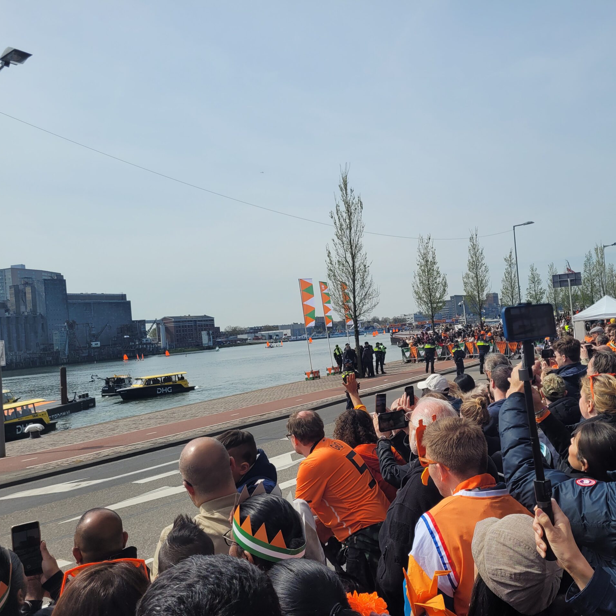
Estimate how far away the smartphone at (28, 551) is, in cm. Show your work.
Edge pixels: (25, 523), (29, 575)
True size parallel to the image plane ~ 15.4 cm
Size in the image = sqrt((29 - 25)**2 + (575 - 523)**2) = 52 px
Focal length ~ 620 px
Distance from the camera = focal length * true size / size in the image = 620 * 15.4 / 52 = 183.6 cm
